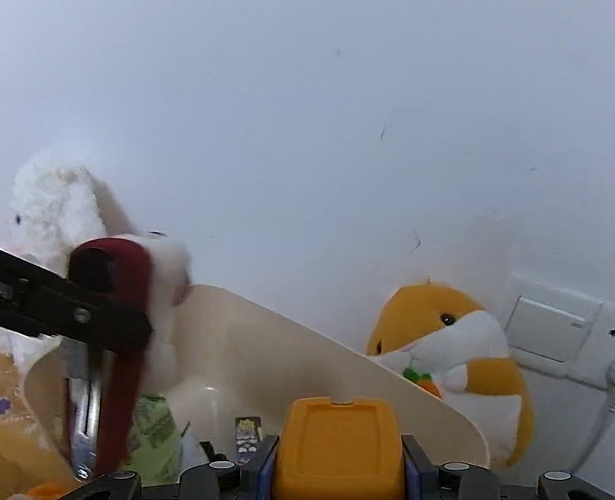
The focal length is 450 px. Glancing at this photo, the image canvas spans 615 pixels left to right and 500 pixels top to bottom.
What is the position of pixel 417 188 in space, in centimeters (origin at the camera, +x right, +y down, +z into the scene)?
(8.2, -4.9, 34.0)

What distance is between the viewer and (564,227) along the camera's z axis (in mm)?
318

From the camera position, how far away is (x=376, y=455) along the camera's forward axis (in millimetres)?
103

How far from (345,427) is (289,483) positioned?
0.023 m

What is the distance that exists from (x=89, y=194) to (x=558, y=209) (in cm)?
39.2

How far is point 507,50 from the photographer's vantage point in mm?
286

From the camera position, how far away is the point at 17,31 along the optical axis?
0.350 meters

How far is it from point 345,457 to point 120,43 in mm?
374

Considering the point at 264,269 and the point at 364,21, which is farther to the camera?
the point at 264,269

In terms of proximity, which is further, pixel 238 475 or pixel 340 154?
pixel 340 154

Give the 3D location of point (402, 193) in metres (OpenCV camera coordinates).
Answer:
(0.072, -0.044, 0.344)

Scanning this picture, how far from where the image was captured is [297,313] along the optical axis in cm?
41.0

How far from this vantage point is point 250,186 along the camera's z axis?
0.374 m

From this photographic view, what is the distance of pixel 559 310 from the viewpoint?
1.089ft

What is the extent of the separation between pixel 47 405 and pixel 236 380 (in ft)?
0.509

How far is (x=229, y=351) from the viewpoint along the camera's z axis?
35.2 centimetres

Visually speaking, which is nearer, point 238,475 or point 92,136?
point 238,475

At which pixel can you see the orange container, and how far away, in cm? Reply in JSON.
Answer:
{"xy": [338, 463], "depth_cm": 10.1}
